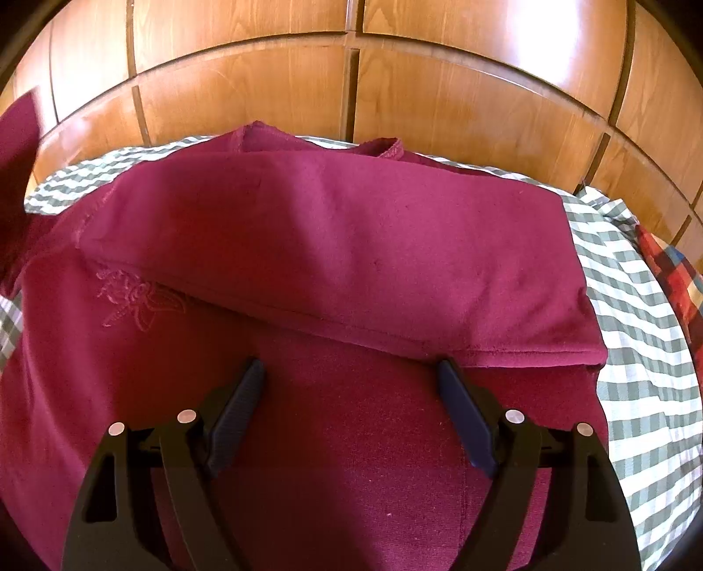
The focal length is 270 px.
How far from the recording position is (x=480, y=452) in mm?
65

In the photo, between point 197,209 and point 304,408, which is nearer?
point 304,408

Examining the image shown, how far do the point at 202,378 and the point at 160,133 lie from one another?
20.44 inches

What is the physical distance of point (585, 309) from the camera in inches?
4.60

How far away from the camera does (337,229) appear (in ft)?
0.437

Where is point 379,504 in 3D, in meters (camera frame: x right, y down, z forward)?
(0.010, 0.074, 0.077)

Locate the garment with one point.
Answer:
[352,264]

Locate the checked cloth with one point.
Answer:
(637,352)

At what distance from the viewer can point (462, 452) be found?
8.7 cm

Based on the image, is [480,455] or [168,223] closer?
[480,455]

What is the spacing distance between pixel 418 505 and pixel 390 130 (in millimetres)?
384

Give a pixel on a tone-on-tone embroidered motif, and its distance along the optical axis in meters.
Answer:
[136, 299], 0.120 meters

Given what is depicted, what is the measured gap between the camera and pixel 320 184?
141 mm

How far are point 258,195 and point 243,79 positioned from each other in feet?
1.033

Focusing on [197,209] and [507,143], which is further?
[507,143]

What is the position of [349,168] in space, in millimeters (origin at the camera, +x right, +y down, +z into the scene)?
(-2, -75, 145)

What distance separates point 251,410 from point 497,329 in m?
0.112

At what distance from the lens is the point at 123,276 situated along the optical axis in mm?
127

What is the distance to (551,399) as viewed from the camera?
0.099m

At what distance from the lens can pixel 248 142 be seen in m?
0.212
